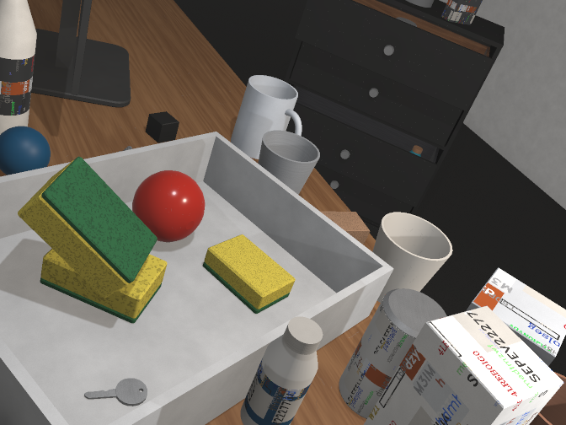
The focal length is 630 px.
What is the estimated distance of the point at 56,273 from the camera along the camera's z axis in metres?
0.608

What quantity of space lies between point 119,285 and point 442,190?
2471 mm

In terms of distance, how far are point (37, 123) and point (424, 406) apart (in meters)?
0.651

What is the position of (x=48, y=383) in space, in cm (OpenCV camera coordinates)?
(-19.8, 14.4, 53.3)

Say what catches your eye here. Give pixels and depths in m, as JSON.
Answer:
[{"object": "mug", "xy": [264, 112], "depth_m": 0.919}, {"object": "sponge", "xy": [89, 228], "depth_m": 0.553}, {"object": "cup", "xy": [415, 242], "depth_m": 0.794}, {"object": "key", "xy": [123, 392], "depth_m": 0.545}]

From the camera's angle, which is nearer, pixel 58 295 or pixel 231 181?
pixel 58 295

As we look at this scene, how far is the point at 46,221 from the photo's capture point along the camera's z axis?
1.786ft

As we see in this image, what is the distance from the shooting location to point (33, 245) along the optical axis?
2.164ft

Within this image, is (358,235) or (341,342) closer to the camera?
(341,342)

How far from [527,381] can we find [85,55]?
0.880m

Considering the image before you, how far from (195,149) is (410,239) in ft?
0.967

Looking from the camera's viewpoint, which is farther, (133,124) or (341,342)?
(133,124)

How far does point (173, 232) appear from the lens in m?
0.694

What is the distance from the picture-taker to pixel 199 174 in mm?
845

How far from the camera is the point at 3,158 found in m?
0.708

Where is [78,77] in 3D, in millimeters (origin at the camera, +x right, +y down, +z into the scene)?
(-247, -163, 762)

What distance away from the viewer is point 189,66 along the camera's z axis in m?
1.167

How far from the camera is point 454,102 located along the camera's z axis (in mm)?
1714
